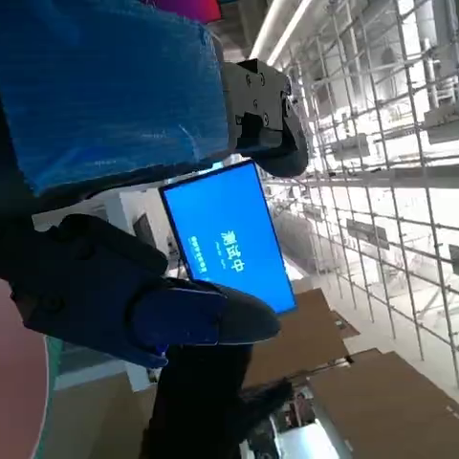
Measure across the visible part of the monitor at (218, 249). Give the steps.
True size ≈ 36.7 cm
Edge pixels: (184, 260), (275, 233)
Apparent size = √((275 − 184)² + (260 − 233)²) = 95 px
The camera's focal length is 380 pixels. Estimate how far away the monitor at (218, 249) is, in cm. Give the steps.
Distance from the camera = focal length × true size ÷ apparent size = 380 × 36.7 ÷ 95 = 146.8 cm
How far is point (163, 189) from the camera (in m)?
1.386
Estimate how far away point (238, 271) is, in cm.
146.8
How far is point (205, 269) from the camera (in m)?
1.443
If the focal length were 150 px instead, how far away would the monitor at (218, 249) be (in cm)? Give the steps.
Distance from the camera = focal length × true size ÷ apparent size = 150 × 36.7 ÷ 95 = 57.9 cm
